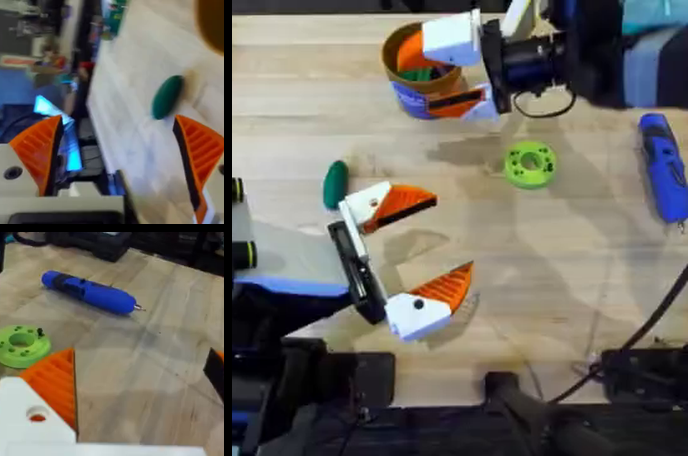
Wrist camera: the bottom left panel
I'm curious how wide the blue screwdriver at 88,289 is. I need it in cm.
4.4 centimetres

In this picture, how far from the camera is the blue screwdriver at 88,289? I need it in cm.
57.5 centimetres

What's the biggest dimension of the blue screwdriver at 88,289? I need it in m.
0.223 metres

